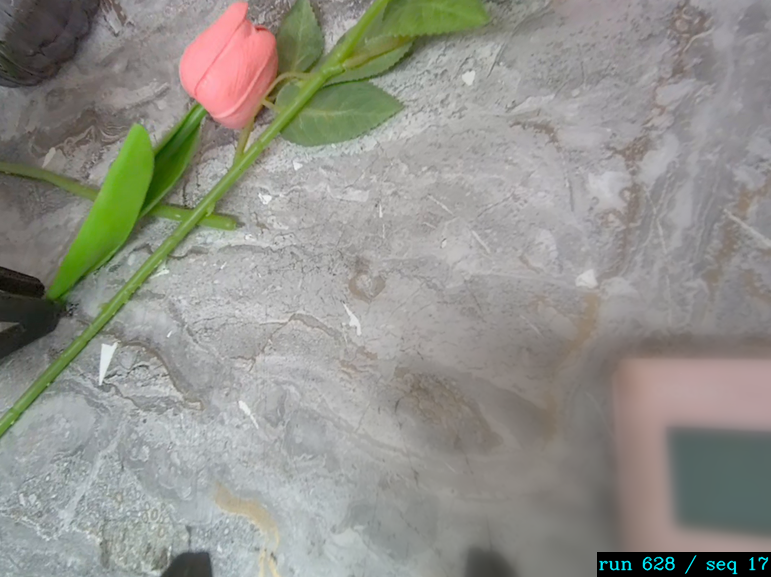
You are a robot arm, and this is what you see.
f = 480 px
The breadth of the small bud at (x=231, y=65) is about 42mm.
